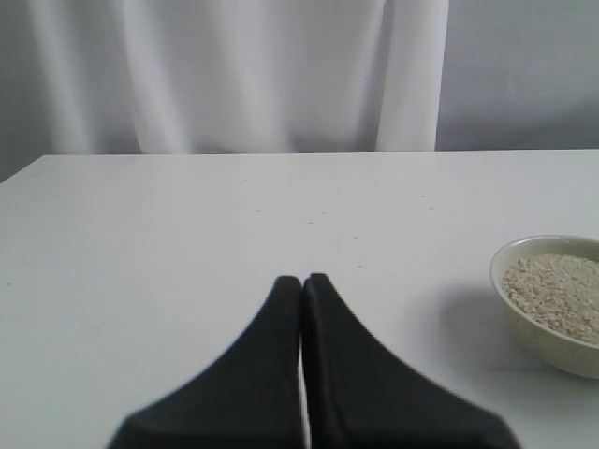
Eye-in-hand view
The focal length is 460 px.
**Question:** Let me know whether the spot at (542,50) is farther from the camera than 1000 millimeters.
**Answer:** no

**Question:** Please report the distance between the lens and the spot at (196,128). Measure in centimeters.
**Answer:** It's roughly 69.9 centimeters from the lens.

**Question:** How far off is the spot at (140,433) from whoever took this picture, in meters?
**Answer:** It's 0.052 meters away.

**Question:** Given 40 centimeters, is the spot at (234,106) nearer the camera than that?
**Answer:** no

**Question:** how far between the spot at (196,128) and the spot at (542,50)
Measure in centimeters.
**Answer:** It comes to 51.3 centimeters.

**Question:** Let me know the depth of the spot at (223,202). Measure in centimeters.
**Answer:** The spot at (223,202) sits about 55.0 centimeters away.

